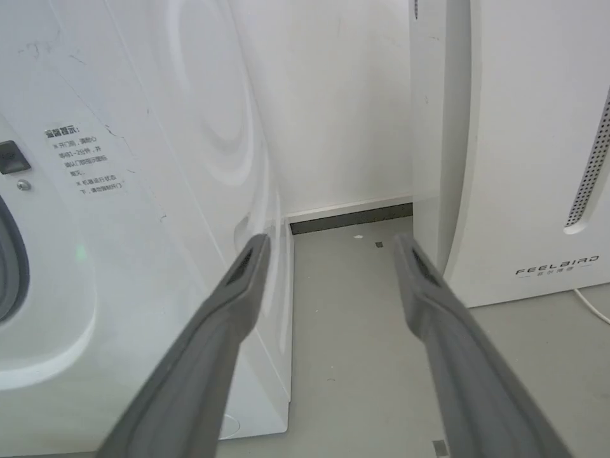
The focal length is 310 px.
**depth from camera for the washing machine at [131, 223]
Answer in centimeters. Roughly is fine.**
24 centimeters

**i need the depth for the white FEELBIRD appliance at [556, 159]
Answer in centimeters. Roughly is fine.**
37 centimeters

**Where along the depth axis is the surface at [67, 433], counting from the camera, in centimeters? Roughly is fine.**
46 centimeters

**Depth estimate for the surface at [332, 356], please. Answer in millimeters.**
573 millimeters

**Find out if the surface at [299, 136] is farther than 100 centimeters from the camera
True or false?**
false

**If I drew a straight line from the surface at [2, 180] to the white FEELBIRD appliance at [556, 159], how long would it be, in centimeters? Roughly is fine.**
56 centimeters

